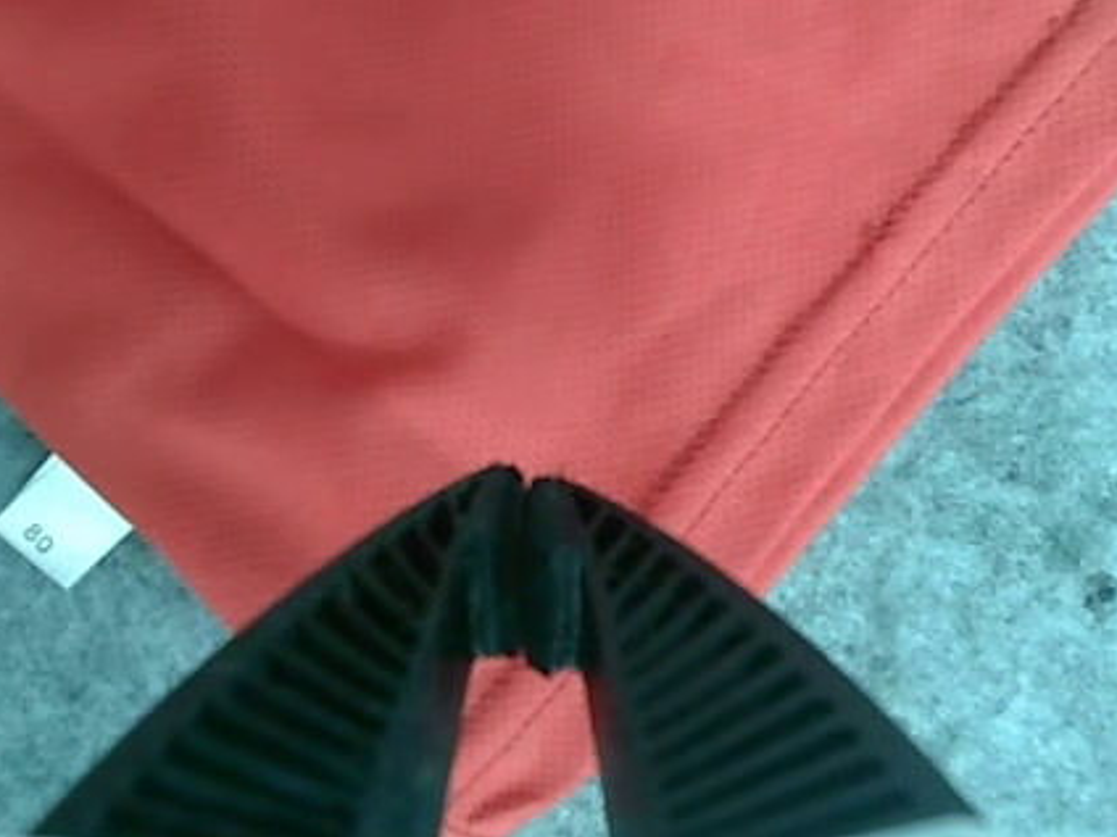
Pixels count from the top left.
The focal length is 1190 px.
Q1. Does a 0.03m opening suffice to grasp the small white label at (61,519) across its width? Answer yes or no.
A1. Yes.

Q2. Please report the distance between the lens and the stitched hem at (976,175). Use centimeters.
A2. 16.8cm.

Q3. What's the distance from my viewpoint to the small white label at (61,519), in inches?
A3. 6.7in.

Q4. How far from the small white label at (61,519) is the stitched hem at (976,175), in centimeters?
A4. 13.8cm.

